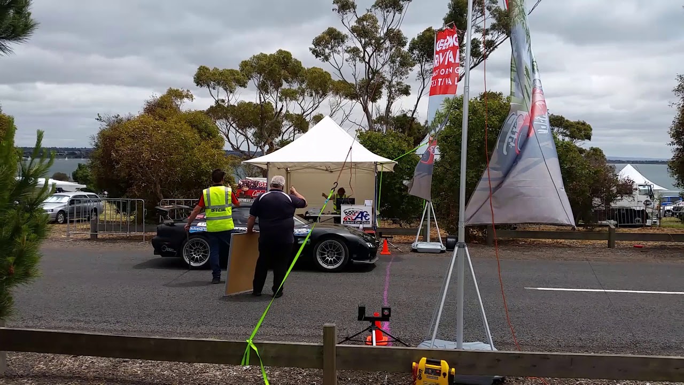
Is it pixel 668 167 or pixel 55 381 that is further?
pixel 668 167

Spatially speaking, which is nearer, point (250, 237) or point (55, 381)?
point (55, 381)

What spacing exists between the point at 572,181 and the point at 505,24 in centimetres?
1269

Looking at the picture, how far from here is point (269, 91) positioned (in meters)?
34.4

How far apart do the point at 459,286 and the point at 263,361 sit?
173 cm

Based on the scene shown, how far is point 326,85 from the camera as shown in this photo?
3497cm

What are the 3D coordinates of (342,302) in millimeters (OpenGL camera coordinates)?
(11, -1544, -7102)

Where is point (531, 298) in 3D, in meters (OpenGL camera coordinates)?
(2.81, -1.57, -7.51)

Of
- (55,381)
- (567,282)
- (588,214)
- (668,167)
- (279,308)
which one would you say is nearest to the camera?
(55,381)

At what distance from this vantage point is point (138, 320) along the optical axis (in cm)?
619

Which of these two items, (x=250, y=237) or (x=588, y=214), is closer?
(x=250, y=237)

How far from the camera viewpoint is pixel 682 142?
13.7 meters

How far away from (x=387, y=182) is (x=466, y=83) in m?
13.6

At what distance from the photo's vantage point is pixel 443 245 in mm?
13094

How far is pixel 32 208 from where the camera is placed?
353 centimetres

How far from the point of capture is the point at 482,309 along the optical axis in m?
4.50

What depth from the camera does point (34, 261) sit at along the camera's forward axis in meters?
3.54

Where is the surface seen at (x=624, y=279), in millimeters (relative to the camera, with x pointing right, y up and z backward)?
(5069, -1568, -9109)

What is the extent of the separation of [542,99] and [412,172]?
13.6 metres

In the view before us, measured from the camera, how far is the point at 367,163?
1580cm

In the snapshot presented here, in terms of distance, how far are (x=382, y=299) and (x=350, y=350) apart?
12.3 ft

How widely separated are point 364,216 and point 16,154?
1031 centimetres

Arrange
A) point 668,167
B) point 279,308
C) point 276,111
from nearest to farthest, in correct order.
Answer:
point 279,308 < point 668,167 < point 276,111
